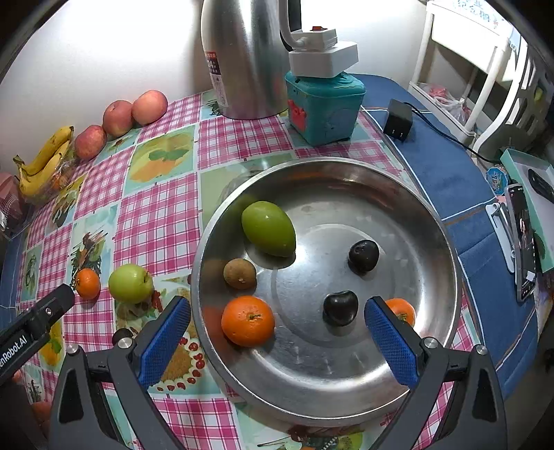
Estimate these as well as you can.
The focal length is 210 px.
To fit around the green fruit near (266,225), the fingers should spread 3.7 cm.
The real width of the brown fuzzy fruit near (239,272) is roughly 2.7 cm.
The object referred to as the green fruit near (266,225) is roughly 5.5 cm long.
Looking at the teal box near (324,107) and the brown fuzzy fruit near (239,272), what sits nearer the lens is the brown fuzzy fruit.
